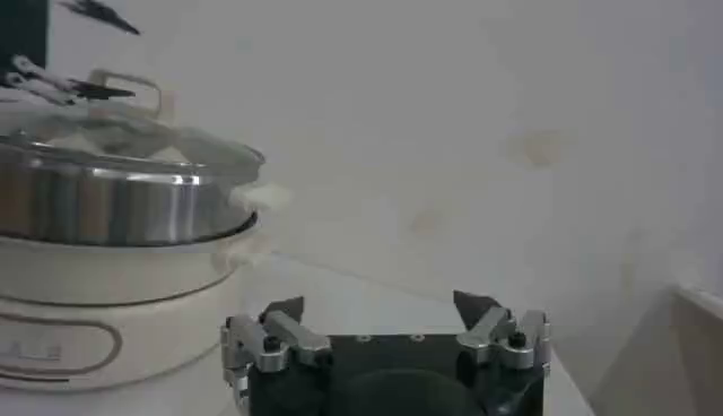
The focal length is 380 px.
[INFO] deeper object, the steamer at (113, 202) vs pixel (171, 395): Pixel (171, 395).
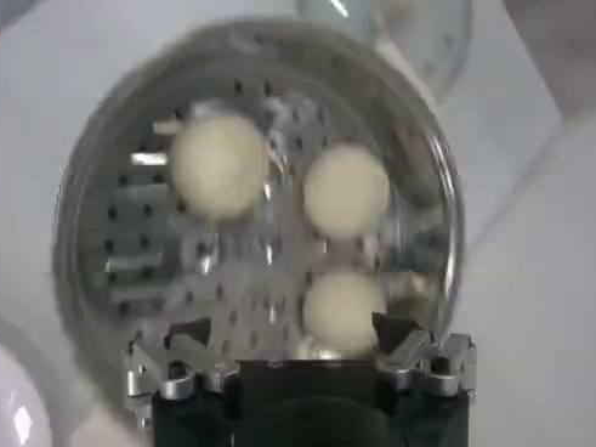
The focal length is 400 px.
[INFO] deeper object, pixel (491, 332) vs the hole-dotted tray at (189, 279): Pixel (491, 332).
